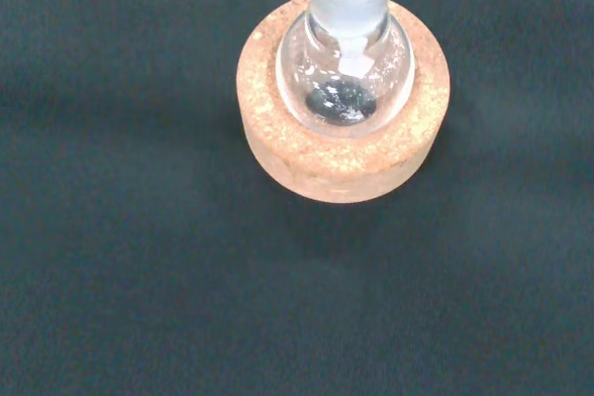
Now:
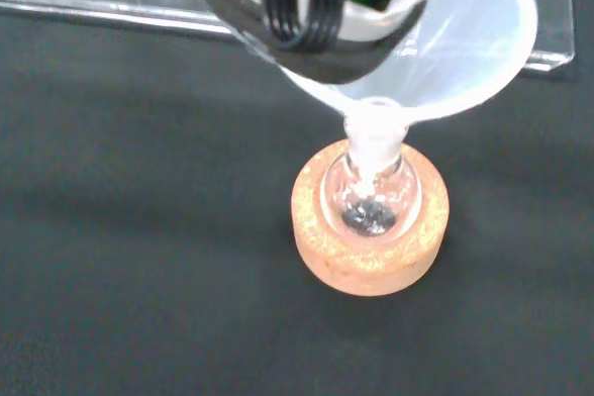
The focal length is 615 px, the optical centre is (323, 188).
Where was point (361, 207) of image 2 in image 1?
[331, 86]
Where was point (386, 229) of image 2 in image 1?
[365, 116]
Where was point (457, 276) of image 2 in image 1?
[454, 176]
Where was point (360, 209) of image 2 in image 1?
[330, 89]
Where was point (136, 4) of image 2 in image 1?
out of view
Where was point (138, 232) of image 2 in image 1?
[30, 122]
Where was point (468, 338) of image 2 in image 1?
[468, 255]
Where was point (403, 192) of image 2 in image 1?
[389, 66]
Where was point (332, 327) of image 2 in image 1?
[295, 245]
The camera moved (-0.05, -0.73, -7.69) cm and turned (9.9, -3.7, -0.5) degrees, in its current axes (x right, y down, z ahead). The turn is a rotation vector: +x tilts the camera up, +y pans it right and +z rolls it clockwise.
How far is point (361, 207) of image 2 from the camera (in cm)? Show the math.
Same point in image 1: (331, 86)
Lens distortion: small
Without the rotation = (331, 86) rotated by (-9.9, 3.7, 0.5) degrees = (371, 193)
Disparity in y = 193 - 207 = -14 px
Pixels from centre = 193 - 188 = 5 px
Depth = (focal length · move down - pixels from centre · move ahead) / disparity = (615 · (-0.73) - 5 · (-7.69)) / (-14) = (-448.95 - (-38.45)) / (-14) = -410.5 / (-14) = 29.3 cm
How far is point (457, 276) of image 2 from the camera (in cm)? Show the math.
Same point in image 1: (454, 176)
Lens distortion: small
Without the rotation = (454, 176) rotated by (-9.9, 3.7, 0.5) degrees = (498, 285)
Disparity in x = 498 - 457 = 41 px
Pixels from centre = 498 - 323 = 175 px
Depth = (focal length · move right - pixels from centre · move ahead) / disparity = (615 · (-0.05) - 175 · (-7.69)) / 41 = (-30.75 - (-1345.75)) / 41 = 1315 / 41 = 32.1 cm
